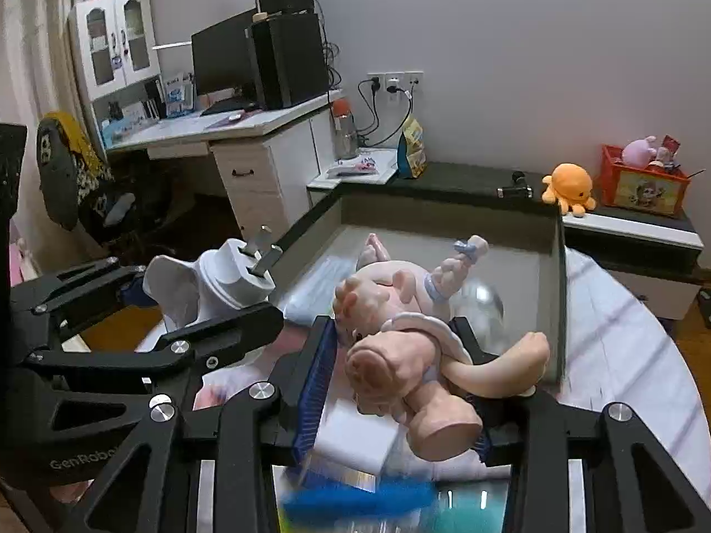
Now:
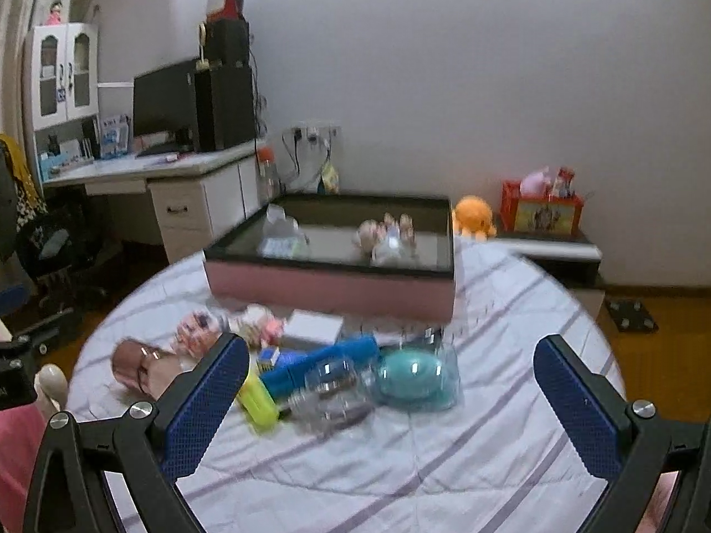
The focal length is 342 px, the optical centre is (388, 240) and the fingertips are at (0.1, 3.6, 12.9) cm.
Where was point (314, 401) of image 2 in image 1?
out of view
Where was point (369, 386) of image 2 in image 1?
[416, 527]
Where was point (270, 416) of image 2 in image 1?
out of view
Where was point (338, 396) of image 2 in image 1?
out of view
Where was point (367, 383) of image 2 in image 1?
[413, 525]
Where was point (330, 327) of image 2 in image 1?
[380, 439]
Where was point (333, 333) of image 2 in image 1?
[382, 451]
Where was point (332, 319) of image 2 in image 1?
[383, 426]
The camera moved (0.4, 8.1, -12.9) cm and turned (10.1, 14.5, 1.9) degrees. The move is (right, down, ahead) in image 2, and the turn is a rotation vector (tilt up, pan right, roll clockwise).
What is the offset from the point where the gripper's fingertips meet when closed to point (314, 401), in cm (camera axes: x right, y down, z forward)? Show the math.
Same point in image 1: out of view, so can't triangulate
Depth ~ 21.7 cm
Right of the camera ~ -5.2 cm
Down from the camera ~ 11.4 cm
Offset = (right, down, depth) - fingertips = (-5.2, 11.4, 21.7) - (0.1, 3.6, 12.9) = (-5.3, 7.8, 8.8) cm
Between the fingers? no
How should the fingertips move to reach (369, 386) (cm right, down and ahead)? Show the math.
Same point in image 1: (416, 527)
Lens distortion: too large to triangulate
Depth ~ 23.4 cm
Right of the camera ~ -1.4 cm
Down from the camera ~ 10.7 cm
Offset = (right, down, depth) - fingertips = (-1.4, 10.7, 23.4) - (0.1, 3.6, 12.9) = (-1.5, 7.1, 10.5) cm
Between the fingers? no
